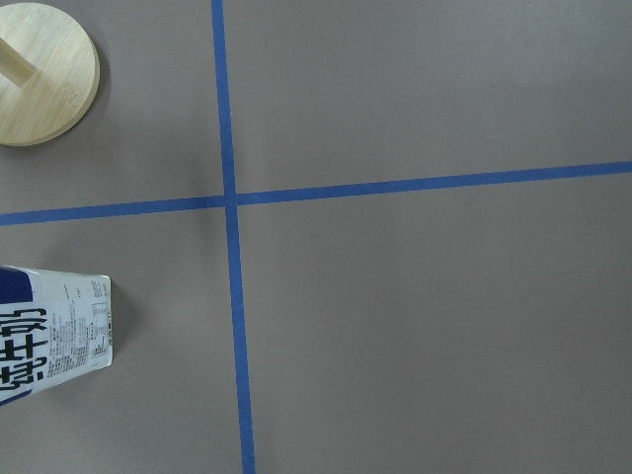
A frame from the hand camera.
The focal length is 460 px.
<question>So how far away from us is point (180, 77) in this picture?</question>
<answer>about 0.396 m</answer>
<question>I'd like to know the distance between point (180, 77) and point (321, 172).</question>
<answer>about 0.147 m</answer>
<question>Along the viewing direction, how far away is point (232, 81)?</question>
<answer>about 0.396 m</answer>
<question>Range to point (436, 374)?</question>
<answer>about 0.370 m</answer>
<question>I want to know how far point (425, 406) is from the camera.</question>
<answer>about 0.367 m</answer>
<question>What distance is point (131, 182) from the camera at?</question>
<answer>about 0.384 m</answer>
